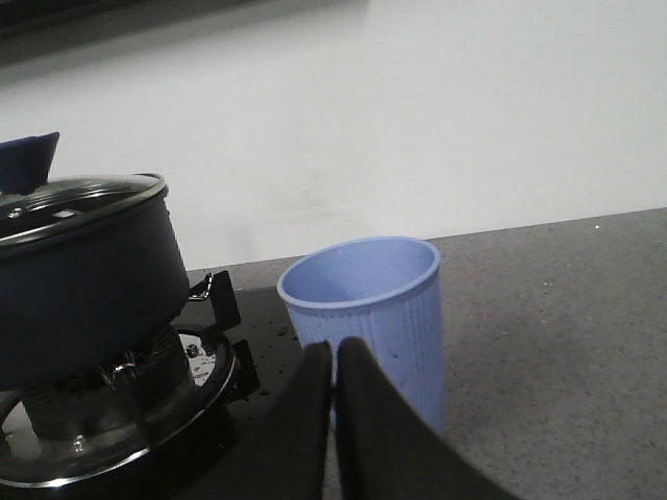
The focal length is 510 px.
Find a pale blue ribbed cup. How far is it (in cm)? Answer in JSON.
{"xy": [365, 313], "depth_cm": 21.9}
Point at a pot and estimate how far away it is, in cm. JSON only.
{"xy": [83, 280], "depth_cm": 27.7}
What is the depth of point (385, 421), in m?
0.078
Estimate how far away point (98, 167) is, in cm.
63.4
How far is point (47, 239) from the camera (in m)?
0.263
